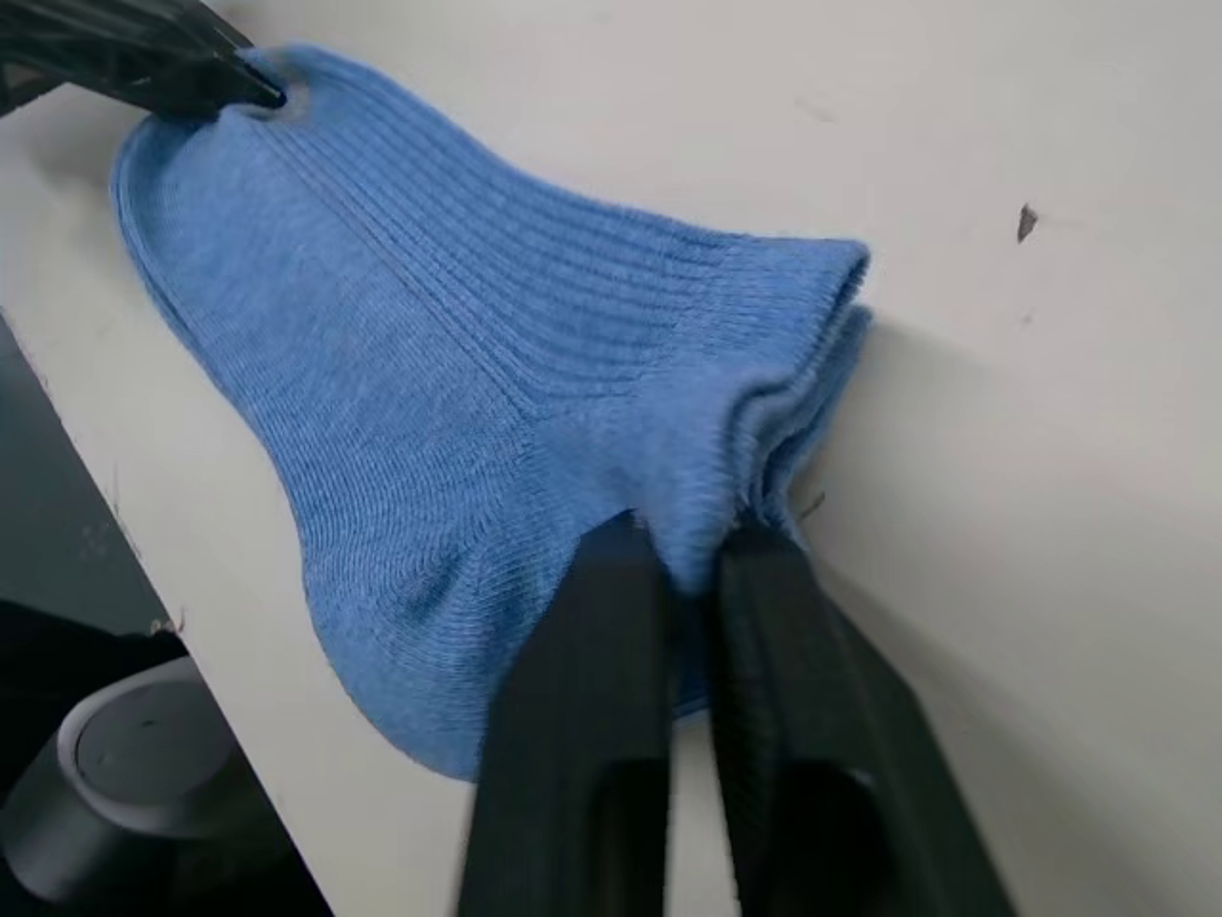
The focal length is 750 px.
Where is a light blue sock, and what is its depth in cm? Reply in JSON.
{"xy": [478, 362], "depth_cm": 13.8}
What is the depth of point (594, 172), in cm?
15.3
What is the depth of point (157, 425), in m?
0.17
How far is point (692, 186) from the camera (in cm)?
14.3
